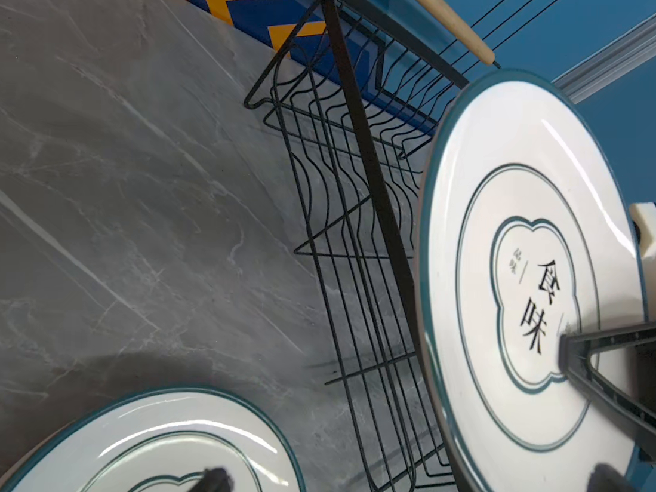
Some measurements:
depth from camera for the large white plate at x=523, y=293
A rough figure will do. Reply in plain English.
It's about 17 cm away.
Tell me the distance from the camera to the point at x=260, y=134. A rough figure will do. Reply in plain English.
46 cm or so.
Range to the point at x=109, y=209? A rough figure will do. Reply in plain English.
Approximately 33 cm.
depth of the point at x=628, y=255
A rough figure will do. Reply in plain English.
Roughly 20 cm.
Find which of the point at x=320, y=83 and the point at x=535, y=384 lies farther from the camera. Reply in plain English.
The point at x=320, y=83.
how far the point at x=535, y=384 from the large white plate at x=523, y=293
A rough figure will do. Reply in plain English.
They're about 4 cm apart.
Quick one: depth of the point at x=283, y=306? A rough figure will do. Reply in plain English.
The point at x=283, y=306 sits about 40 cm away.
